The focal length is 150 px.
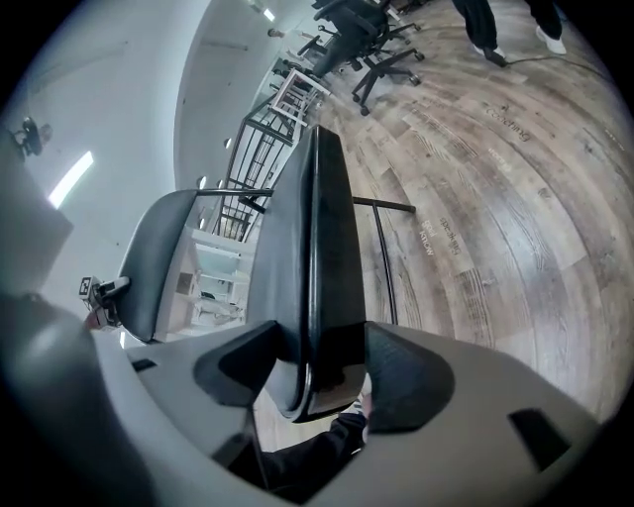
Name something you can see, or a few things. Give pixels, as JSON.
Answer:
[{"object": "seat", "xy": [317, 249]}]

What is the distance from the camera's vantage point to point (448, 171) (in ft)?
1.214

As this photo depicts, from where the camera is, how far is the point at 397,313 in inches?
16.84

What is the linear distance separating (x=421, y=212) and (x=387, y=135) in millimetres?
520

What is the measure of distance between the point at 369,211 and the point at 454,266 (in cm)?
42.1

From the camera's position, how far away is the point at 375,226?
1.965 ft

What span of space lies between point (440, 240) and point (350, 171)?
67.0 centimetres

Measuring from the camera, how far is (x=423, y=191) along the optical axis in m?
0.442

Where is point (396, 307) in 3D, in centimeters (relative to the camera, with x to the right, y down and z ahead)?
(25.6, 18.7, 43.6)

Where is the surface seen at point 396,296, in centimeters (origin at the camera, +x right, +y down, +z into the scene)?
(25.9, 15.3, 44.8)

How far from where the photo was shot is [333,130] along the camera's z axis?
4.060ft

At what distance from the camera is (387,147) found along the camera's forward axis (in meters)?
0.622

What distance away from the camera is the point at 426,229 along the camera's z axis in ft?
1.359

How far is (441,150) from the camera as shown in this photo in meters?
0.393
